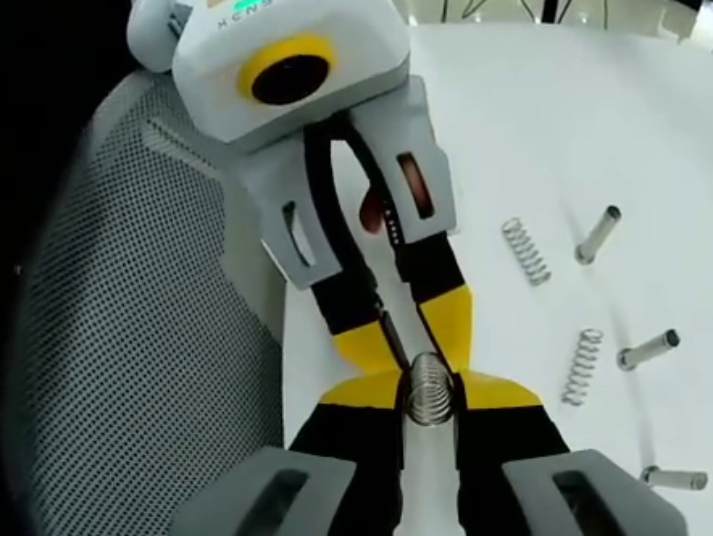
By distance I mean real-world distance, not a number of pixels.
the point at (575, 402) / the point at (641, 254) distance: 13cm.
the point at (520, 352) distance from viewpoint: 20cm.
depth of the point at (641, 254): 20cm.
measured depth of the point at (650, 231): 21cm.
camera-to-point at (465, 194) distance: 26cm.
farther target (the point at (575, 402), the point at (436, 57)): The point at (436, 57).
